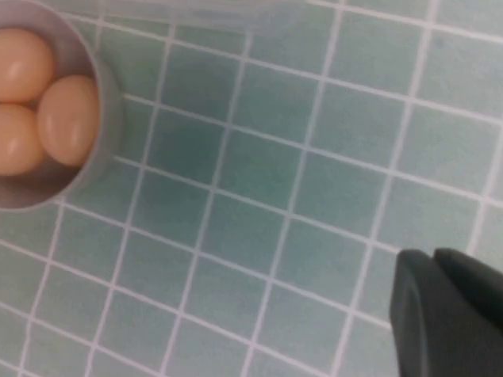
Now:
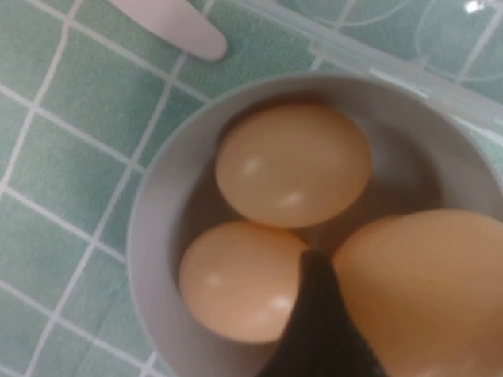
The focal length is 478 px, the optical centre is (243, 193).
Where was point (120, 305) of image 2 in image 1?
out of view
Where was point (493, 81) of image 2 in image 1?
[136, 12]
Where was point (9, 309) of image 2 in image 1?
out of view
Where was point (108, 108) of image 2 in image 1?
out of view
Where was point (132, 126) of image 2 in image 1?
out of view
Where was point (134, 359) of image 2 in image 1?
out of view
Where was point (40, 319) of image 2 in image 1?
out of view
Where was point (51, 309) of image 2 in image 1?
out of view
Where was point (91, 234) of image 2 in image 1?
out of view
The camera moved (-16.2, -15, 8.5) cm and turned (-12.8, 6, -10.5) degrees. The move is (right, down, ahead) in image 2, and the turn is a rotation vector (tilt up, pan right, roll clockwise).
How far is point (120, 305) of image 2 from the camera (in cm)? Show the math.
Match in image 1: out of view, so can't triangulate
Estimated depth ≈ 22.5 cm
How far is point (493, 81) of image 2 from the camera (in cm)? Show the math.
Match in image 1: (136, 12)
Lens distortion: small
Corrected for the turn = (136, 12) rotated by (12.8, -6, 10.5) degrees = (116, -156)
Parallax in x = 116 - 493 = -377 px
Pixels from centre = 116 - 243 = -127 px
Depth = (focal length * move right - pixels from centre * move ahead) / parallax = (478 * (-16.2) - (-127) * 8.5) / (-377) = (-7743.6 - (-1079.5)) / (-377) = -6664.1 / (-377) = 17.7 cm
